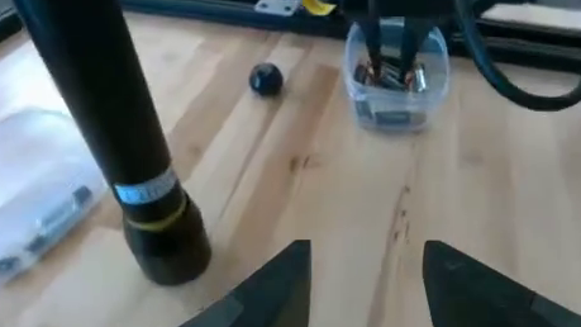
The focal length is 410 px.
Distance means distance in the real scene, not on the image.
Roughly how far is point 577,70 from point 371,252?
35.2 centimetres

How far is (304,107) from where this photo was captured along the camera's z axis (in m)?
0.42

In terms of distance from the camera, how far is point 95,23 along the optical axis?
16.8 cm

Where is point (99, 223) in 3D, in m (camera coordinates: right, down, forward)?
(-0.143, 0.046, 0.319)

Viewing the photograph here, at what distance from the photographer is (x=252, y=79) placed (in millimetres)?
430

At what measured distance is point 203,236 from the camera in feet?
0.90

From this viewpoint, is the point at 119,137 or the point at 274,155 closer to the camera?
the point at 119,137

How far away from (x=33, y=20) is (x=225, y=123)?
245 mm

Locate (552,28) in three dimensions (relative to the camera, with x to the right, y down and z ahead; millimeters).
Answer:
(321, -166, 482)

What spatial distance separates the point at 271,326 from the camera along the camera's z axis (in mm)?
63

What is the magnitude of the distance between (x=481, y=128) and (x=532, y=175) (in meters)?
0.07

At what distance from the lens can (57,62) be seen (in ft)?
0.56

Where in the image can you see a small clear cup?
(395, 102)

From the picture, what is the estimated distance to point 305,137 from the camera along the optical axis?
0.38 metres

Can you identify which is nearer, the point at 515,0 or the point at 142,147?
the point at 142,147

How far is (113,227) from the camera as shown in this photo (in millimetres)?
315

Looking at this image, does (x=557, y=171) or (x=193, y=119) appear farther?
(x=193, y=119)

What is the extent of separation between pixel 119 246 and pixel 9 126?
203mm
